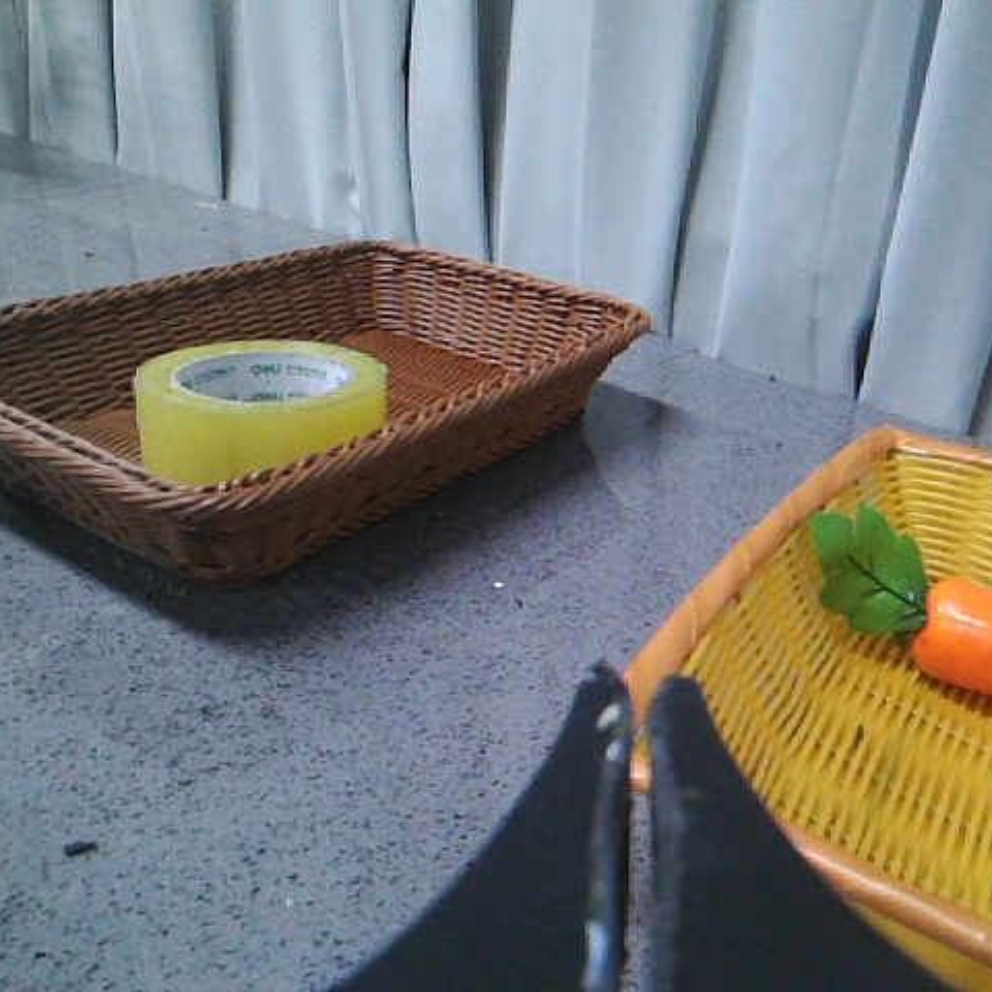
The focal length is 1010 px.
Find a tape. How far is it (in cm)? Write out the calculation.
Pixel: (236, 408)
Edge pixels: (139, 424), (382, 389)
Size in pixels = √((382 − 139)² + (424 − 389)²) = 246 px
True size ≈ 10.5 cm
Distance = focal length × true size ÷ size in pixels = 1010 × 10.5 ÷ 246 = 43.1 cm
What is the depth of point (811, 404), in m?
0.687
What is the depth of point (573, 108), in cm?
75.3
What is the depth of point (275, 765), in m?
0.338
